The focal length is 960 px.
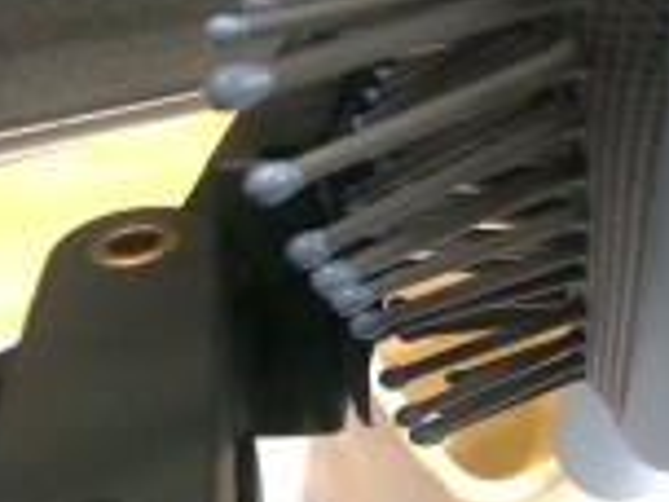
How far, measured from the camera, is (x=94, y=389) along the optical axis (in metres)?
0.07

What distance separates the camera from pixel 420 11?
0.07 metres

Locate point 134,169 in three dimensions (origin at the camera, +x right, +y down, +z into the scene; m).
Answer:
(-0.087, -0.038, 0.455)

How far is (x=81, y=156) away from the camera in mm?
458

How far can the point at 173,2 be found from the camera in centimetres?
156.7

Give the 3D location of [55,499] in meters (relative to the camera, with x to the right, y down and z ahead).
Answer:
(-0.015, 0.014, 0.061)

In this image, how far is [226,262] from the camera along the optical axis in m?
0.09

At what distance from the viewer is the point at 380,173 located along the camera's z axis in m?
0.08

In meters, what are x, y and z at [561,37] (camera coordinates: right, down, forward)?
(0.017, -0.016, 0.068)

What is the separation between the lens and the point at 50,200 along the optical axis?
0.44 meters

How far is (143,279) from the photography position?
80 millimetres

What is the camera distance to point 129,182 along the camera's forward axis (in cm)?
45.0
